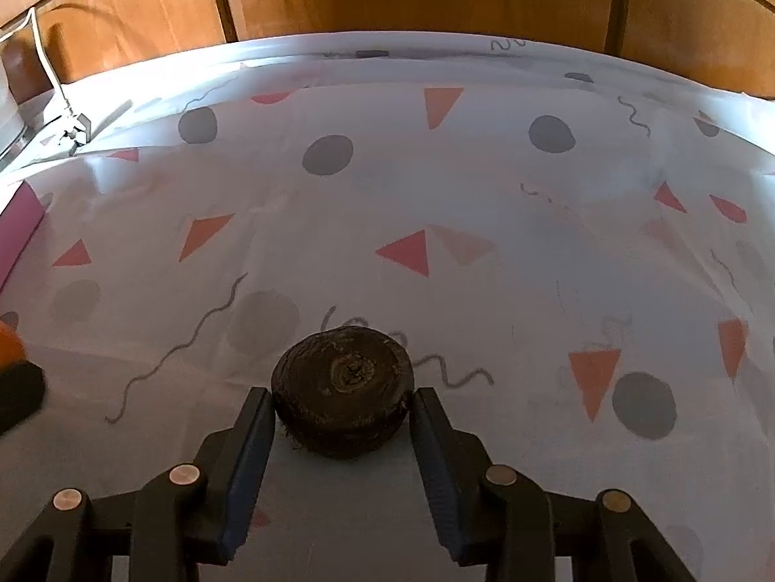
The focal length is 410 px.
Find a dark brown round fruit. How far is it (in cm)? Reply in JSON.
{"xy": [342, 391], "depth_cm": 11.6}
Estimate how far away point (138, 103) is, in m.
0.345
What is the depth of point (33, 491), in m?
0.111
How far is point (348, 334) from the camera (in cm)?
12.9
